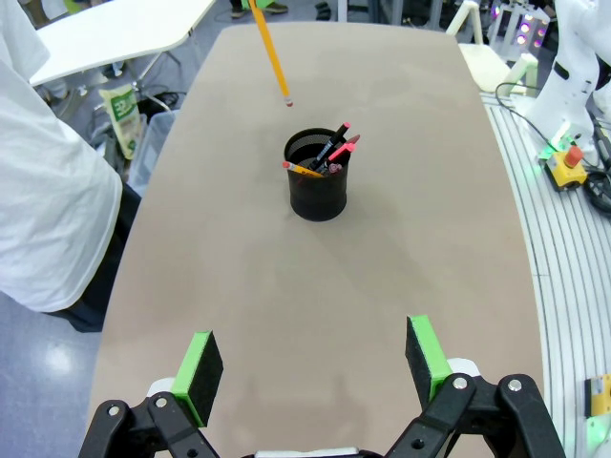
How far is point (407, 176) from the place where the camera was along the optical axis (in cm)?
51.7

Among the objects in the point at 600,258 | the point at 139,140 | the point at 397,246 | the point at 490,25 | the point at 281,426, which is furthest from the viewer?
the point at 490,25

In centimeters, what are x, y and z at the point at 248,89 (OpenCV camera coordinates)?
(-11.9, -29.4, 63.8)

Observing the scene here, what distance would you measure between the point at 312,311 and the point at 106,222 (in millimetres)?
462

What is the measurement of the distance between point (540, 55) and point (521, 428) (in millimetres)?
3423

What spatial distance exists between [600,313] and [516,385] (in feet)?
2.271

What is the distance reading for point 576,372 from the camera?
46.9 centimetres

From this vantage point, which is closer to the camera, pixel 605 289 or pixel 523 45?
pixel 605 289

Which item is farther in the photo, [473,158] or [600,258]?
[600,258]

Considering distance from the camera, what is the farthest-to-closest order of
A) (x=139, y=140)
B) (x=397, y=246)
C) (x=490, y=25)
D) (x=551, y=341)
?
1. (x=490, y=25)
2. (x=139, y=140)
3. (x=551, y=341)
4. (x=397, y=246)

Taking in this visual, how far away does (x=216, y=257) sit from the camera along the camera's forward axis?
0.466 m

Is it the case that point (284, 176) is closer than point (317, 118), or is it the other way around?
point (284, 176)

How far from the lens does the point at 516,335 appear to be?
0.390 meters

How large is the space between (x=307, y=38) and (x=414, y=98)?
0.311 meters

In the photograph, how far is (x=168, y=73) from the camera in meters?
2.282

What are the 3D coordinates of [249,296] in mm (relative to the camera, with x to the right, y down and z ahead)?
(-76, 76, 438)

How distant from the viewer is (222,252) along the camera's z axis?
469 mm

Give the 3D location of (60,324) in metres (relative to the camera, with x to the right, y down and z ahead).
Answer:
(-1.239, 0.437, 1.384)

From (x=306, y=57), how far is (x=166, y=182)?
407 millimetres

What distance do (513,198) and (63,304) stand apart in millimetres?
833

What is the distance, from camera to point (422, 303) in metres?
0.421

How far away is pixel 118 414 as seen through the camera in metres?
0.088

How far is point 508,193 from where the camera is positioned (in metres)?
0.498
